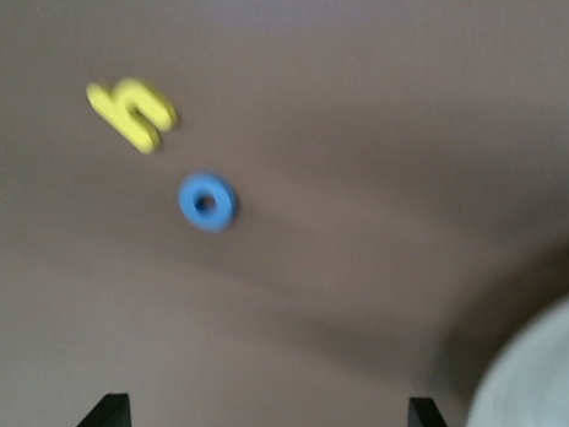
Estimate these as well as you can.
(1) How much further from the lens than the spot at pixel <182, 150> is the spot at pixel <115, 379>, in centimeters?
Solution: about 6.5 centimeters
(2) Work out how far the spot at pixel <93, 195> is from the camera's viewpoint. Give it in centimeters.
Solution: about 24.0 centimeters
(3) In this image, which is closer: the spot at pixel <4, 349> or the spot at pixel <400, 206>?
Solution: the spot at pixel <400, 206>
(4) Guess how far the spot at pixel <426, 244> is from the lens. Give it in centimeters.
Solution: about 21.5 centimeters
